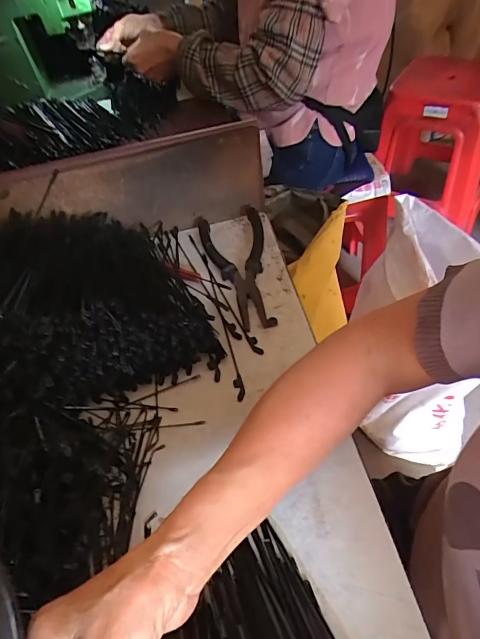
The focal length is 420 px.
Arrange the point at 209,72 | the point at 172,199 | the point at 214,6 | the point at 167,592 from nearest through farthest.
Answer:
the point at 167,592, the point at 172,199, the point at 209,72, the point at 214,6

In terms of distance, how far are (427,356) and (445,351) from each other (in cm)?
1.3

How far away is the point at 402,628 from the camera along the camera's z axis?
0.269 meters

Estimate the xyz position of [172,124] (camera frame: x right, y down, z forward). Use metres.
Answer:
(-0.123, -0.358, 0.774)

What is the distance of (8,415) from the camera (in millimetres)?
339

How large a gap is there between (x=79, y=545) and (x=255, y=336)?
0.234 metres

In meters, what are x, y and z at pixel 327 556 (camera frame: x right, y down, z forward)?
(0.063, 0.171, 0.302)

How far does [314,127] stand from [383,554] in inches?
30.73

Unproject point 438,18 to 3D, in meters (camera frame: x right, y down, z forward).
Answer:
(0.722, -1.095, 1.538)

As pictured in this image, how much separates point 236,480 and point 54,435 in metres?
0.185

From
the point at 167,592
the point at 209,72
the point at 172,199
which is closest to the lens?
the point at 167,592

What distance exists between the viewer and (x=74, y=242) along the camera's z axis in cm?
46.3

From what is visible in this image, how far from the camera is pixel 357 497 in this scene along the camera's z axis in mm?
319

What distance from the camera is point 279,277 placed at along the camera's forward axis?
19.00 inches

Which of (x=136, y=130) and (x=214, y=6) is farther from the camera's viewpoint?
(x=214, y=6)

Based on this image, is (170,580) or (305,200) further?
(305,200)

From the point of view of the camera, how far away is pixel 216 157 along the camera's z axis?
19.47 inches

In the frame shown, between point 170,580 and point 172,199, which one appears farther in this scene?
point 172,199

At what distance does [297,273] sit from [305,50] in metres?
0.359

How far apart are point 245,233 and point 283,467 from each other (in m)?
0.330

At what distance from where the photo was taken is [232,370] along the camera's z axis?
40.8 cm

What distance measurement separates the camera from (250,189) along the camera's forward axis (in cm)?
54.1

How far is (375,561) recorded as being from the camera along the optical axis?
0.295 metres
